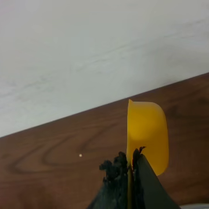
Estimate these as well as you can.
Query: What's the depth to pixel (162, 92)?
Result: The distance between the lens and pixel (162, 92) is 470 millimetres.
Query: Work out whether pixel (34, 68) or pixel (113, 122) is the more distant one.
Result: Between pixel (34, 68) and pixel (113, 122), the greater distance from the camera belongs to pixel (113, 122).
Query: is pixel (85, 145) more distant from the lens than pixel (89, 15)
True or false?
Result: true
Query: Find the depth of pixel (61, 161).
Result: From the lens, pixel (61, 161) is about 462 millimetres away.
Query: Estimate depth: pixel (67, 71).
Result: From the viewpoint of this photo, pixel (67, 71) is 415 millimetres away.
